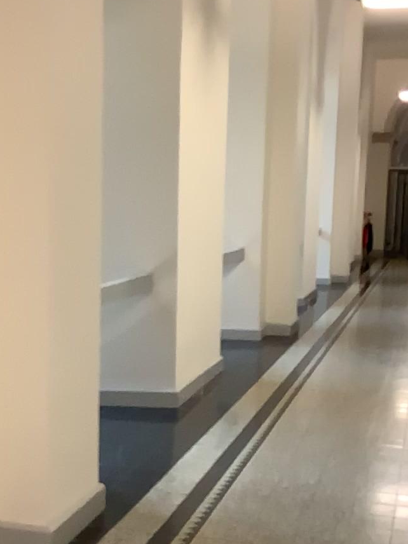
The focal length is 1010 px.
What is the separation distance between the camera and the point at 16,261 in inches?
161

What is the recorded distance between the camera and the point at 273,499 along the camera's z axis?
4914 mm

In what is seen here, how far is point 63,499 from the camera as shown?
440 cm

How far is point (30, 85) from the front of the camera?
4082 millimetres

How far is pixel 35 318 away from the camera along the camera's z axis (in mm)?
4171
